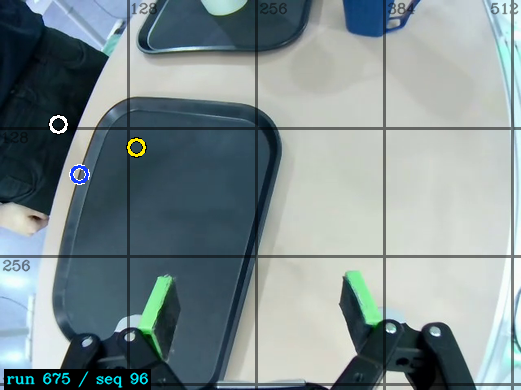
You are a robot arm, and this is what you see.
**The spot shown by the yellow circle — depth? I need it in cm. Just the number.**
35.3

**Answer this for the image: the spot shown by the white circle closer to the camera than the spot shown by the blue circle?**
nope

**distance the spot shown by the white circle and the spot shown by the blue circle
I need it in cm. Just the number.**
15.3

